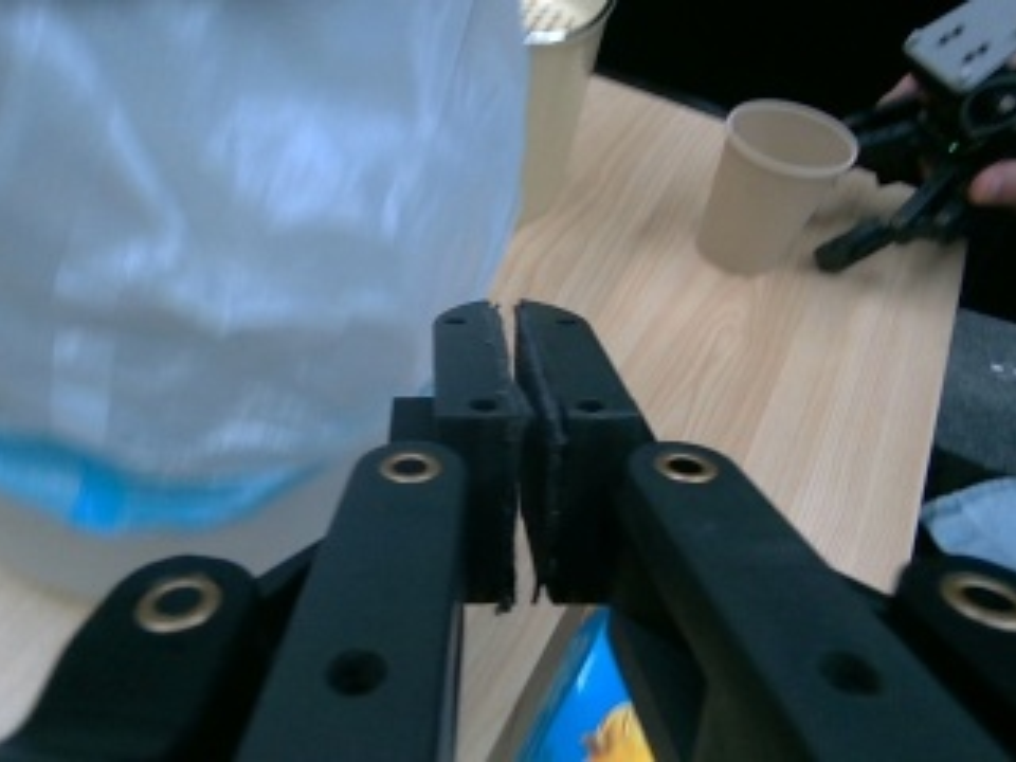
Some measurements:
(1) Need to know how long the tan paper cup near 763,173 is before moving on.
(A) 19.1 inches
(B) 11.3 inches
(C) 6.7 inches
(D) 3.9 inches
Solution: (D)
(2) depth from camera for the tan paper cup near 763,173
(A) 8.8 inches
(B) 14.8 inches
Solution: (B)
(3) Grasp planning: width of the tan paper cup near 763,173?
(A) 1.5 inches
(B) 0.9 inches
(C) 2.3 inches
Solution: (C)
